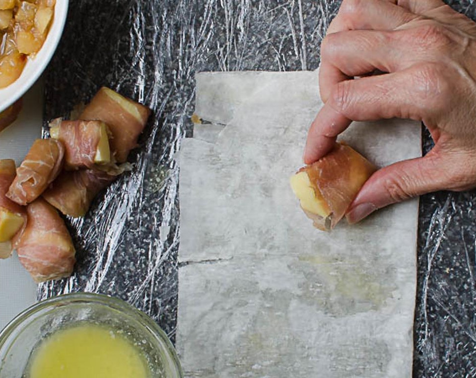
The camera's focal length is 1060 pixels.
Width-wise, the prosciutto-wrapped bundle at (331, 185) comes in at 3.0 centimeters.
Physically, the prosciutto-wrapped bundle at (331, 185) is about 4.3 centimeters in length.
